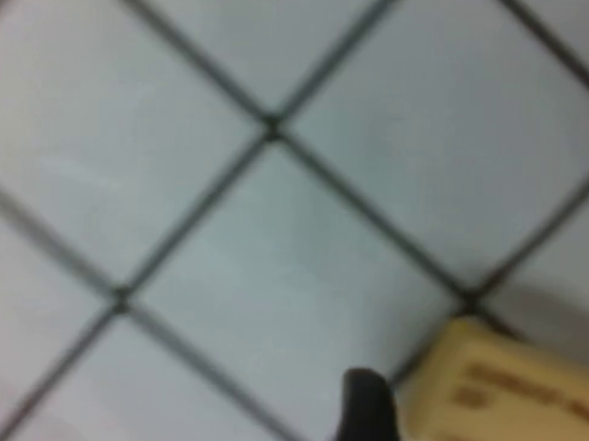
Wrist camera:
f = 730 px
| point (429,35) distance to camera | 0.124 m |
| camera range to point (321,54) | 0.124 m |
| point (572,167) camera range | 0.129 m |
